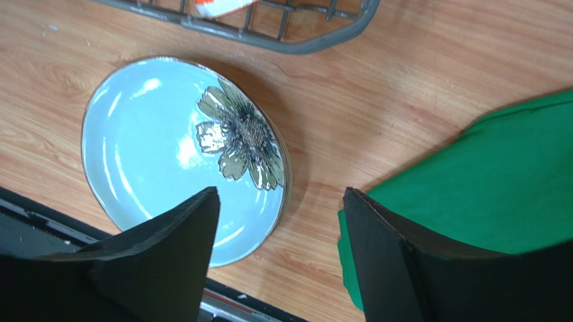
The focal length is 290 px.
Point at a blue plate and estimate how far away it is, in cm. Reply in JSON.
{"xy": [180, 137], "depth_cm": 26.8}
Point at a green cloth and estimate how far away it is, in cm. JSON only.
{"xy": [486, 192], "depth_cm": 22.7}
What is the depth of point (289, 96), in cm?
25.1
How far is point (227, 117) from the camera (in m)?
0.24
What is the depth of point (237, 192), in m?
0.27
